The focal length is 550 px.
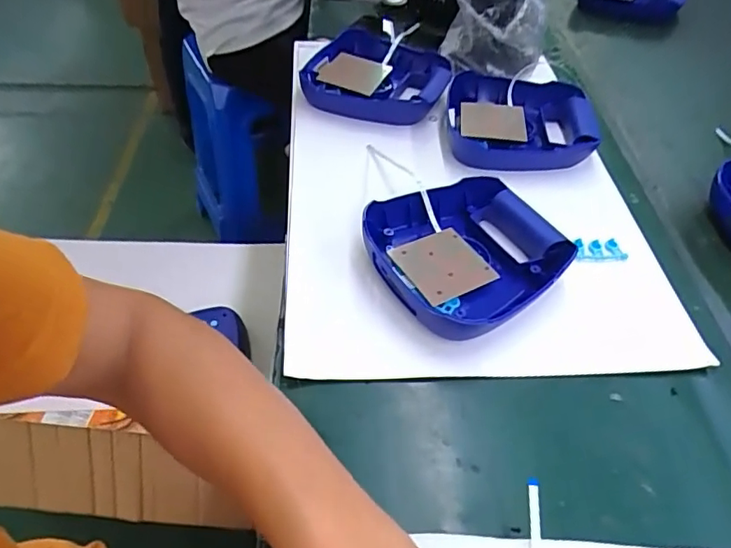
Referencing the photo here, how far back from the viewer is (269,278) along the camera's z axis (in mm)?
1146

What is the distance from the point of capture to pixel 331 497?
299mm

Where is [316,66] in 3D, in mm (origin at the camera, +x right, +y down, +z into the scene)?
(-67, -285, 751)

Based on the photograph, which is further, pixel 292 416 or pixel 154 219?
pixel 154 219

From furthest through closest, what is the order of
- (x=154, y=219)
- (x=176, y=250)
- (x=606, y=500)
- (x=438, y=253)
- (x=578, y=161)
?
(x=154, y=219), (x=176, y=250), (x=578, y=161), (x=438, y=253), (x=606, y=500)

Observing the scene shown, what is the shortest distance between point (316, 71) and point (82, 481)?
72.2cm

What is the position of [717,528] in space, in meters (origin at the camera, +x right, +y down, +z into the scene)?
(0.247, 0.179, 0.385)

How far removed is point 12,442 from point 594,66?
3.678 ft

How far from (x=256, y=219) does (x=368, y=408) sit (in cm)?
98.4

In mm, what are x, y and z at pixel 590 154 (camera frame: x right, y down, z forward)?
(267, -141, 649)

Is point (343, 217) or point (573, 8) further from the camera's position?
point (573, 8)

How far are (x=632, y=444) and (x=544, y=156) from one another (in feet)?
1.15

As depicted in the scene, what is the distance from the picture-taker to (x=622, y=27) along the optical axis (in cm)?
100.3

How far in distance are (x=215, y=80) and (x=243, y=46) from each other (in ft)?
0.56

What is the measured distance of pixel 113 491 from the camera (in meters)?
0.86

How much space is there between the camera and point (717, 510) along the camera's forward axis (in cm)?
39.5

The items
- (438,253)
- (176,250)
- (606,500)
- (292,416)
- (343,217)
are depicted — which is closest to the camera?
(292,416)

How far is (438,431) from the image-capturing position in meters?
0.43

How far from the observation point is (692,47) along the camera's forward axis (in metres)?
1.01

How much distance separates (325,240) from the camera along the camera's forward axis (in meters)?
0.95

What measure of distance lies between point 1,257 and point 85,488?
70.5cm

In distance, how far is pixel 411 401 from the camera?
0.45m

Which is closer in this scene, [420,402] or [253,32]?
[420,402]
